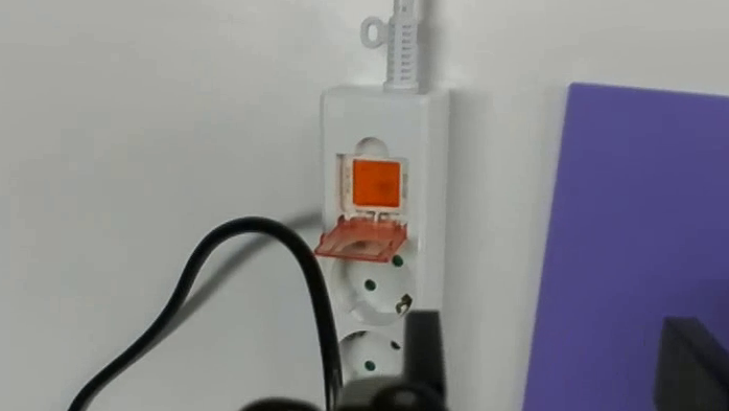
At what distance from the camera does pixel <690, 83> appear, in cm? 31.5 centimetres
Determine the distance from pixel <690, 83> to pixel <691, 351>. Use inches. 8.0 inches
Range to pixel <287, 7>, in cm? 36.6 centimetres
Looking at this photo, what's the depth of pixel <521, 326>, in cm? 36.5 centimetres
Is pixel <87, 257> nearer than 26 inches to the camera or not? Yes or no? Yes
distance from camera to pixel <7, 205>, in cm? 45.0 centimetres
